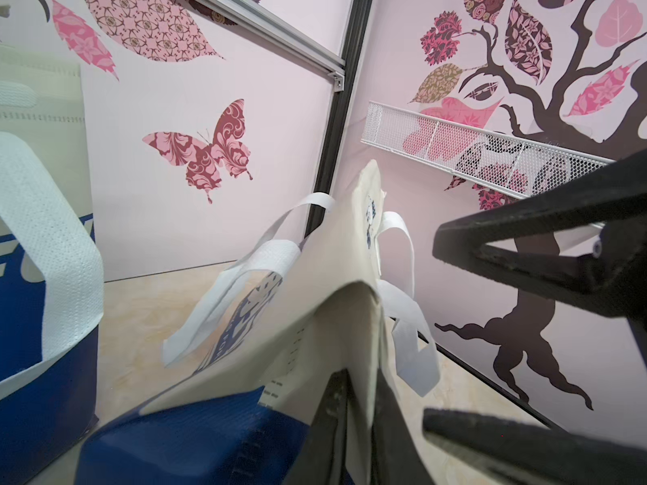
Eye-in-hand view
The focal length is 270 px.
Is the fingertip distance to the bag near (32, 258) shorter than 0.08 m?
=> no
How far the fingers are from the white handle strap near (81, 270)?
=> 14.7 cm from the fingertips.
